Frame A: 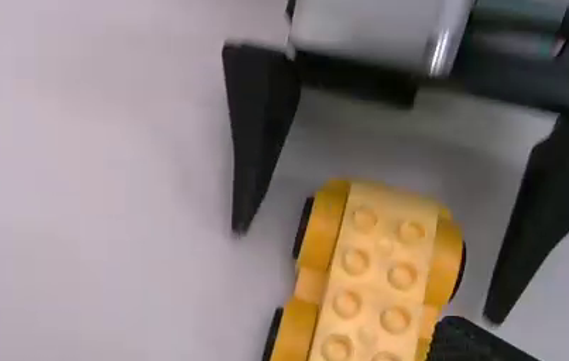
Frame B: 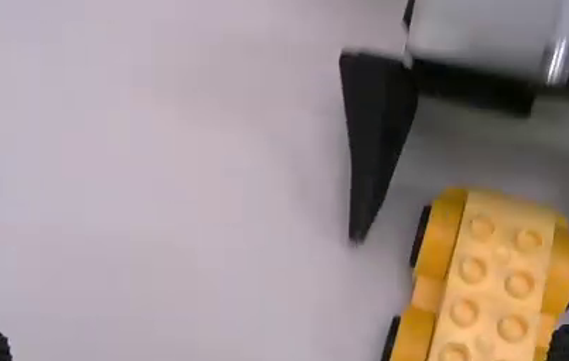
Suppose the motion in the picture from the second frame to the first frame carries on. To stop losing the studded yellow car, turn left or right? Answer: Left
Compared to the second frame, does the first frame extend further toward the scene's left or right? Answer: Right
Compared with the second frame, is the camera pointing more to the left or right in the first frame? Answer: Right
